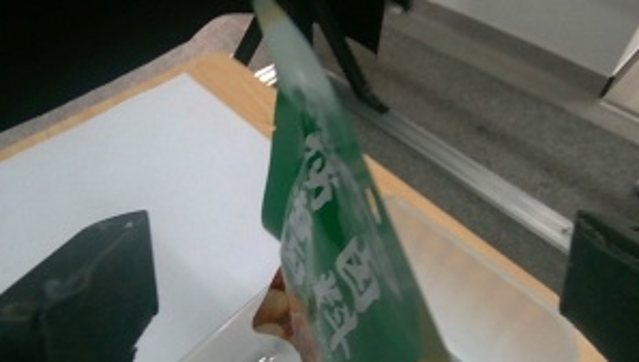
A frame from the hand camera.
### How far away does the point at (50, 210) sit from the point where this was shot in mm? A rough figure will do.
372 mm

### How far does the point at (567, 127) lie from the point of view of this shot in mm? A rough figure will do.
1389 mm

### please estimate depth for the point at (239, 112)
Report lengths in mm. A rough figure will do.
459 mm

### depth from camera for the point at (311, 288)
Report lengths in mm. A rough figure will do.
161 mm

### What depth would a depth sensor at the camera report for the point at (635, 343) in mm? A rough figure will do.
73 mm

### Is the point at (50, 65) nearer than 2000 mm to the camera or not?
yep

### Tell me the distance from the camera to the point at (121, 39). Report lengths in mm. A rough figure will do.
1270 mm

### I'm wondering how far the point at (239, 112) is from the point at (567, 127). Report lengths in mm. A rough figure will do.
1239 mm

